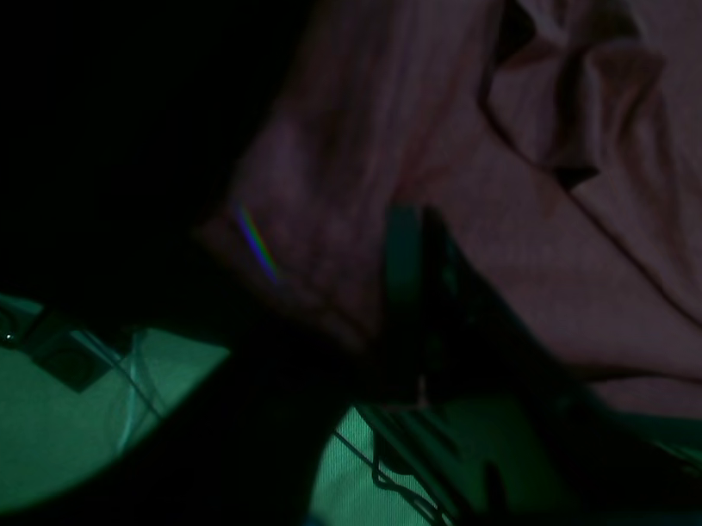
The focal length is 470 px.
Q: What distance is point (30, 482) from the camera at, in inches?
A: 32.7 inches.
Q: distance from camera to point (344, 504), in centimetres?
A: 109.7 centimetres.
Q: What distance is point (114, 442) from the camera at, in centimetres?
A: 86.5 centimetres.
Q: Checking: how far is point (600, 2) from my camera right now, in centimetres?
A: 17.8 centimetres.
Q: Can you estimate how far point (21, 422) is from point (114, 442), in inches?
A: 5.7 inches.
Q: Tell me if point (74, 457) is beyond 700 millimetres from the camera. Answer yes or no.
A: Yes.
